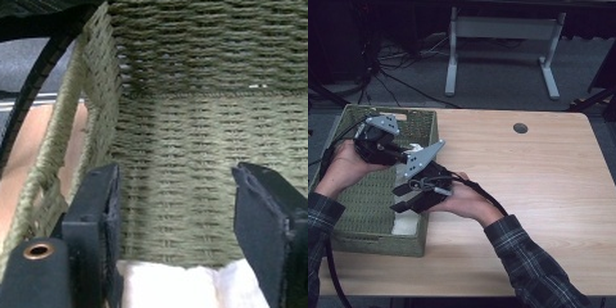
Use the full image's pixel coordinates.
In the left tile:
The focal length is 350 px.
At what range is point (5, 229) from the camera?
0.860 ft

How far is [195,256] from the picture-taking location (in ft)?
0.800

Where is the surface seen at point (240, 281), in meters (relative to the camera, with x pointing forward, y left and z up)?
(0.216, -0.055, -0.081)

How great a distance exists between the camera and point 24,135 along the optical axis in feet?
1.020

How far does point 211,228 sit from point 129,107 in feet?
0.467

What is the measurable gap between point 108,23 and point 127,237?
0.169 meters

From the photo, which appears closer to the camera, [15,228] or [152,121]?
[15,228]

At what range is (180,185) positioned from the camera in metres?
0.279

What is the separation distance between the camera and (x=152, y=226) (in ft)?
0.852

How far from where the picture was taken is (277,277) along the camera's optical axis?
0.075 m

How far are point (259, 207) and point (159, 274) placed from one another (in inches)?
6.16

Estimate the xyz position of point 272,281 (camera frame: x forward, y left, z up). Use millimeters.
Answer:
(78, -27, -29)

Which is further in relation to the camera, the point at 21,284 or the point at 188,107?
the point at 188,107

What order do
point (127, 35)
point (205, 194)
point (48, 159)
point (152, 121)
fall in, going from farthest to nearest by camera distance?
1. point (152, 121)
2. point (127, 35)
3. point (205, 194)
4. point (48, 159)

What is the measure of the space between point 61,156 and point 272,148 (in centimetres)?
18.8

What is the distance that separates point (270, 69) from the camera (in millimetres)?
311

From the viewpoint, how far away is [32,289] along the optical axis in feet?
0.185

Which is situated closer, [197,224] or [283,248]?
[283,248]

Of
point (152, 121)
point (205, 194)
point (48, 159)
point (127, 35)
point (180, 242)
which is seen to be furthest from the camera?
point (152, 121)

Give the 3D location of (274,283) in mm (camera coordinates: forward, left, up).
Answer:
(77, -27, -29)

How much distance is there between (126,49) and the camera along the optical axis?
0.305 m

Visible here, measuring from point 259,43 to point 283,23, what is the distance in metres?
0.024

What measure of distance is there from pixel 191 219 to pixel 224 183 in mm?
42
